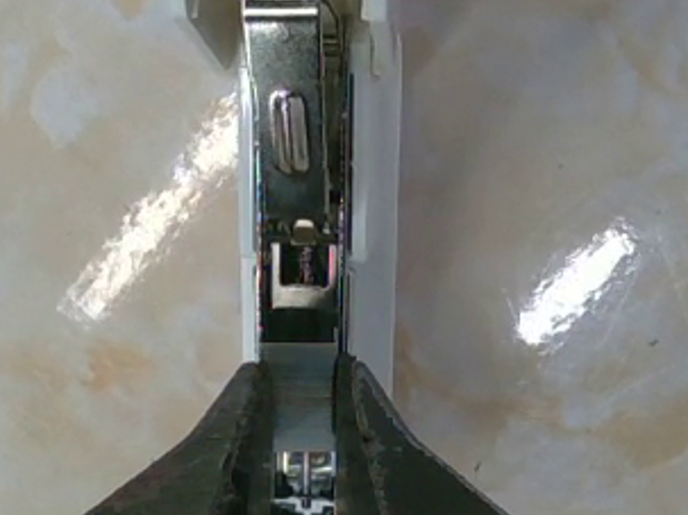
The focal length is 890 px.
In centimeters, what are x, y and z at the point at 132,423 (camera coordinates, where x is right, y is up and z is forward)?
(-4.6, -3.6, 19.1)

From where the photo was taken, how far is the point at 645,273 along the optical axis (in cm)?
17.1

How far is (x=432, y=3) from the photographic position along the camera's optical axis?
0.162m

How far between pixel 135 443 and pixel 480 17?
11.4 centimetres

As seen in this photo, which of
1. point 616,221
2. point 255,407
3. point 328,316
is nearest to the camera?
point 255,407

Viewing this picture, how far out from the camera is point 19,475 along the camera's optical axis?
19.8cm

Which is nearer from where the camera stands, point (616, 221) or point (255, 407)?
point (255, 407)

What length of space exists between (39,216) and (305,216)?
70 millimetres

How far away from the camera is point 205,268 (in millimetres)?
180

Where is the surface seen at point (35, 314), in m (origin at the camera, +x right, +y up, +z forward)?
(-0.065, -0.012, 0.187)

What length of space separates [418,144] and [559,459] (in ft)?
0.232

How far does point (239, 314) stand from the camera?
0.182m

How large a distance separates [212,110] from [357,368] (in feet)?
0.206

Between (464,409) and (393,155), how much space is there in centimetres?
5.4

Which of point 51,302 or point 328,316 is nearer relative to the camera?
point 328,316

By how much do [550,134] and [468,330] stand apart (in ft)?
0.135

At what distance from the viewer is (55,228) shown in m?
0.182

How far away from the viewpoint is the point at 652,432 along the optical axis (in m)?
0.179

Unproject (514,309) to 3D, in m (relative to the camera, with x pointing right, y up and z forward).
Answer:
(0.033, -0.010, 0.175)

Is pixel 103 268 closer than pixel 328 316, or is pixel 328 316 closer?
pixel 328 316

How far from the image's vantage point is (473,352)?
17.9 centimetres

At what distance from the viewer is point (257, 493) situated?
4.06 inches

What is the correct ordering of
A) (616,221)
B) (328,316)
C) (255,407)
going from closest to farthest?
(255,407) → (328,316) → (616,221)
